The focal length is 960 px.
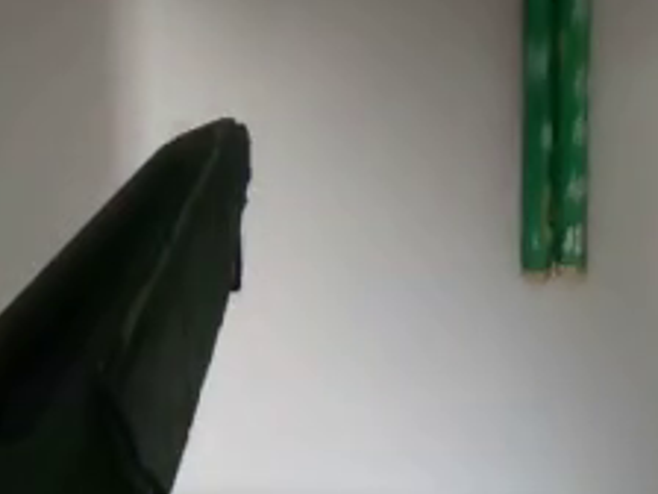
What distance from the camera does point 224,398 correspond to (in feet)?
0.777

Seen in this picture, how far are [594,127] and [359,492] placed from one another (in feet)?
0.341

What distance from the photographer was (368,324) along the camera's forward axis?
23.1 cm

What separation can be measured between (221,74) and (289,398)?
0.077 metres

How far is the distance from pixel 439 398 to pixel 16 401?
15.7 centimetres

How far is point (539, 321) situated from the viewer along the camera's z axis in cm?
22.6

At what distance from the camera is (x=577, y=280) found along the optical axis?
22.2cm

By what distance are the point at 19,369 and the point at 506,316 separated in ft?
0.505

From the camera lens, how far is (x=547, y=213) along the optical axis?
21.3 centimetres

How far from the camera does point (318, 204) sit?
0.224 metres

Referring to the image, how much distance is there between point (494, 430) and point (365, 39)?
97 millimetres

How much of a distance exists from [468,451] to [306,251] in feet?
0.203

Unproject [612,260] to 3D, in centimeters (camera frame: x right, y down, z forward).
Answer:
(6.6, 0.3, 22.0)

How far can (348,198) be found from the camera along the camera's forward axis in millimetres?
224

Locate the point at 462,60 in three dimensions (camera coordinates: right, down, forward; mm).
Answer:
(30, -42, 214)

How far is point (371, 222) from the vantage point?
22.5cm

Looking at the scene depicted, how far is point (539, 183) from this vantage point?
21.1 centimetres

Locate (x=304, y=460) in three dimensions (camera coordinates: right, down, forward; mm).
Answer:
(-5, 50, 240)
